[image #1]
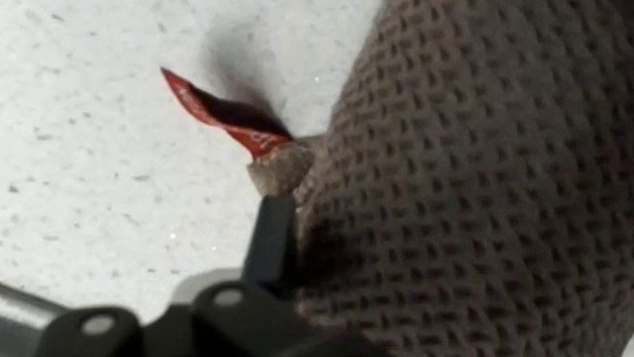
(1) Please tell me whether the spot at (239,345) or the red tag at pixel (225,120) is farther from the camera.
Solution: The red tag at pixel (225,120)
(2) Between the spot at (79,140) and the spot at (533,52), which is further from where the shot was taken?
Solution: The spot at (79,140)
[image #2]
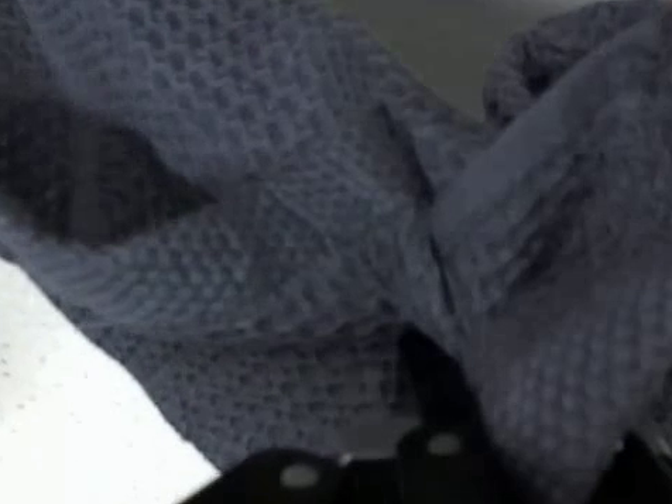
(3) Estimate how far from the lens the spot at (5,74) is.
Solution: About 17.7 cm
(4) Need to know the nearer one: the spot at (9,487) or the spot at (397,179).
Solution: The spot at (397,179)
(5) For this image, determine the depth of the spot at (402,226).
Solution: About 14.8 cm
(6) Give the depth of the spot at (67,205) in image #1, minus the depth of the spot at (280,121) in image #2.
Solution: 6.7 cm
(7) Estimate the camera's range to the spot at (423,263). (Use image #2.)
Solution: About 14.7 cm
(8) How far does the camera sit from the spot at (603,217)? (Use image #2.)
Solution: About 13.7 cm
